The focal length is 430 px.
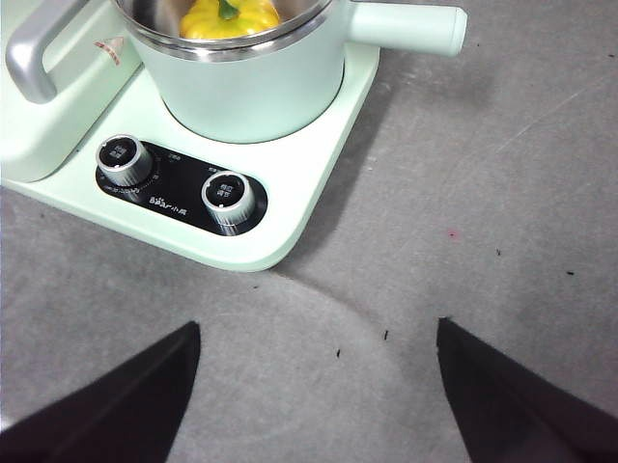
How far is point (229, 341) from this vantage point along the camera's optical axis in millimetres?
322

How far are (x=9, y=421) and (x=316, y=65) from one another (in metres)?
0.327

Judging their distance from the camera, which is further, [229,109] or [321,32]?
[229,109]

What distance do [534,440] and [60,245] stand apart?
0.383m

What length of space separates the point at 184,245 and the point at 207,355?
84 mm

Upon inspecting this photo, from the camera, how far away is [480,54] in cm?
43.9

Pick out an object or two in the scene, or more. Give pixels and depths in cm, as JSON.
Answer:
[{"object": "steamer", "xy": [252, 92], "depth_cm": 28.8}, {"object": "pumpkin", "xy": [231, 17], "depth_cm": 32.0}]

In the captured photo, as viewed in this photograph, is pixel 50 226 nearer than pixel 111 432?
No

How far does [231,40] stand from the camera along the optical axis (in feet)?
0.827

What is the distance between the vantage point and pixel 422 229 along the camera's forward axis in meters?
0.356

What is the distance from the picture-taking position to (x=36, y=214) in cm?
37.9

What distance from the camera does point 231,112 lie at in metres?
0.305

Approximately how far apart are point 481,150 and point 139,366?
1.183ft

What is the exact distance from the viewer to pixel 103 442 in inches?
3.04

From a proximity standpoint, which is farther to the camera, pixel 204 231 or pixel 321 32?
pixel 204 231

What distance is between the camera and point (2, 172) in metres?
0.313

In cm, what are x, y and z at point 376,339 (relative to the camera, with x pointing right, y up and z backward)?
(4.3, -8.0, -31.9)

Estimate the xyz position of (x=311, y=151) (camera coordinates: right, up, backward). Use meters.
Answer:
(-0.004, 0.059, -0.328)
